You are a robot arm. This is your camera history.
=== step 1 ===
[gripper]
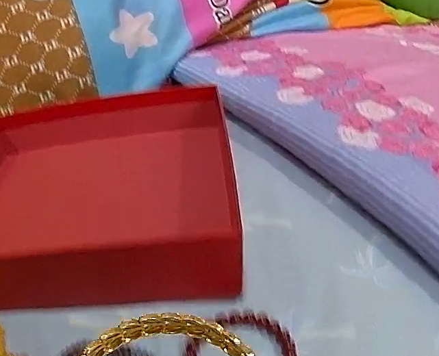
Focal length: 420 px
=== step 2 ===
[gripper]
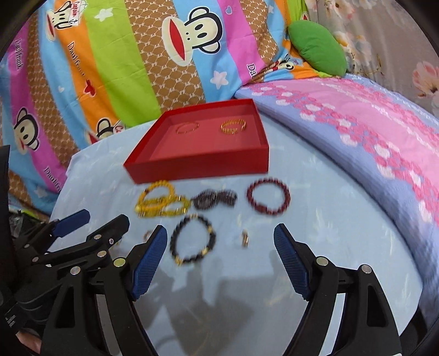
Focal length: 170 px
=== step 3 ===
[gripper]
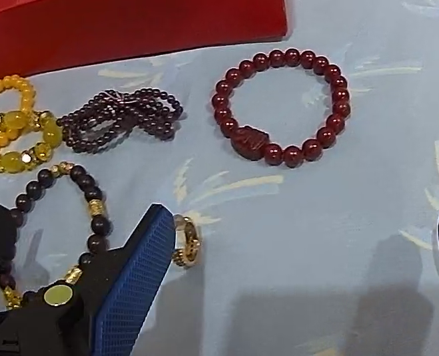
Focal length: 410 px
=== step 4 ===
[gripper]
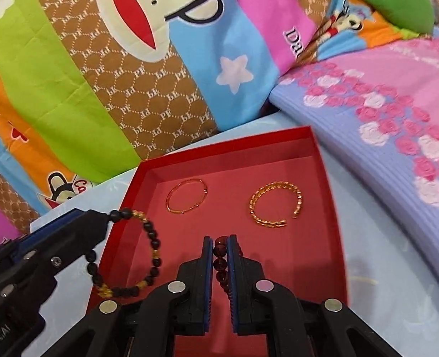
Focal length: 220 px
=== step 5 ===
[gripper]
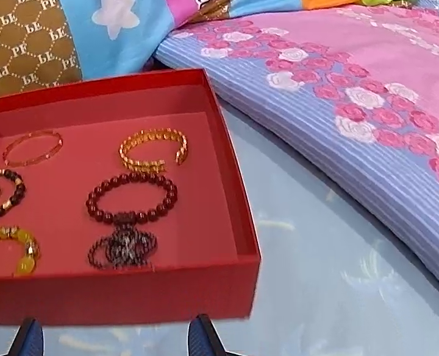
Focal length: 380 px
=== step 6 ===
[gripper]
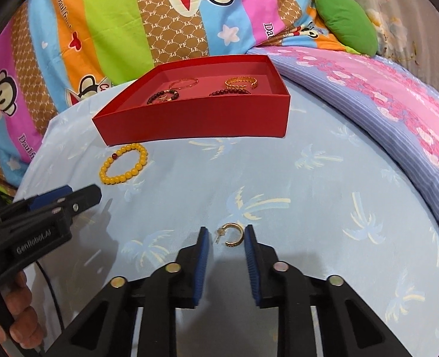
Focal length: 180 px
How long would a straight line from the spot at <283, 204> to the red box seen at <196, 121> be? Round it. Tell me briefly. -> 12 centimeters
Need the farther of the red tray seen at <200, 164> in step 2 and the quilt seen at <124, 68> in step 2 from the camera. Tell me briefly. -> I'd go with the quilt.
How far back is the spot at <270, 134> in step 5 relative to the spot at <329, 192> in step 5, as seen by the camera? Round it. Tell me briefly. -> I'd say 6 centimeters.
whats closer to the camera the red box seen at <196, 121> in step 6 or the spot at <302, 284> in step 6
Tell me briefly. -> The nearer one is the spot at <302, 284> in step 6.
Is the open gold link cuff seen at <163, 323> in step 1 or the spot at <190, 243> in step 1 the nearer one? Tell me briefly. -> the open gold link cuff seen at <163, 323> in step 1
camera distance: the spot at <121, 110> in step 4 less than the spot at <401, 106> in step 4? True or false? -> False.
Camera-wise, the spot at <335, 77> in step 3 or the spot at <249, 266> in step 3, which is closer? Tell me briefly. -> I'd say the spot at <249, 266> in step 3.
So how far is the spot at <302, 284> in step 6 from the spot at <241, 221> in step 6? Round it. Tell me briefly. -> It comes to 7 centimeters.
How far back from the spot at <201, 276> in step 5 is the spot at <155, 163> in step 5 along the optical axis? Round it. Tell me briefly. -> About 13 centimeters further away.
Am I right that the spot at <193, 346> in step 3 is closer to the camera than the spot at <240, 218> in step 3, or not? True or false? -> True.
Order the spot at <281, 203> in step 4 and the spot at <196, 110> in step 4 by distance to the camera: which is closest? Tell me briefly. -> The spot at <281, 203> in step 4 is nearer.
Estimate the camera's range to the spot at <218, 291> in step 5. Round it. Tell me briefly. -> I'd estimate 17 centimeters.
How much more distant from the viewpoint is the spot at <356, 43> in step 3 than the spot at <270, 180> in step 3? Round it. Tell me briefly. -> Around 3 centimeters, I think.
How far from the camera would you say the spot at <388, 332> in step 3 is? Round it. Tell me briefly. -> 11 centimeters or so.
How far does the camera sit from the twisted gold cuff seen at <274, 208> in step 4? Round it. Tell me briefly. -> It's about 24 centimeters away.
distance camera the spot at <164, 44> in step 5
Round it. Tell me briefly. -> It's roughly 45 centimeters from the lens.
